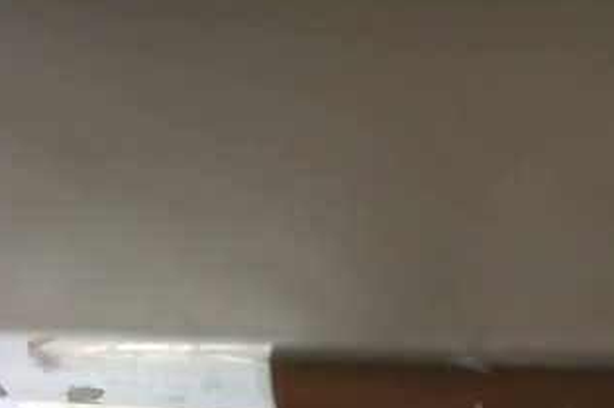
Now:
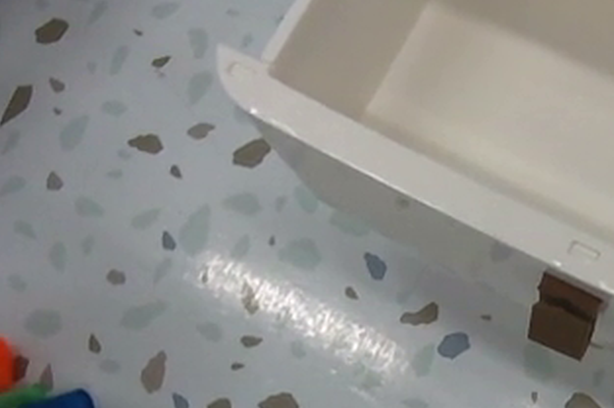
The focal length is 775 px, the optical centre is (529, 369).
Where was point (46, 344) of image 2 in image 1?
out of view
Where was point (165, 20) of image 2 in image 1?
out of view
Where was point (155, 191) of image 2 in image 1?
out of view
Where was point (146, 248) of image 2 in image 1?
out of view
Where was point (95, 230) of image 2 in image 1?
out of view
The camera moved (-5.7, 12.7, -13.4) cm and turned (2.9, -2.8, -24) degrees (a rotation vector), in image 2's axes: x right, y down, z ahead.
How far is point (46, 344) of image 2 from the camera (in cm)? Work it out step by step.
Same point in image 1: out of view, so can't triangulate
Estimated depth ≈ 38.4 cm
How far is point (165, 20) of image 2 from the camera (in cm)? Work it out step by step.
Same point in image 1: out of view, so can't triangulate
Estimated depth ≈ 41.6 cm
